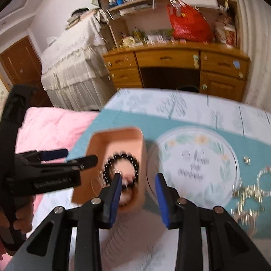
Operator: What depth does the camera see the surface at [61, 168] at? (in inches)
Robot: 4.9
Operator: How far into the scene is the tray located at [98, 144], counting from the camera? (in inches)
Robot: 12.3
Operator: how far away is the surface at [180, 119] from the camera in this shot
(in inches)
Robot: 12.6
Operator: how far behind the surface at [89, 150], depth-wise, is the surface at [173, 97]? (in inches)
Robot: 4.2
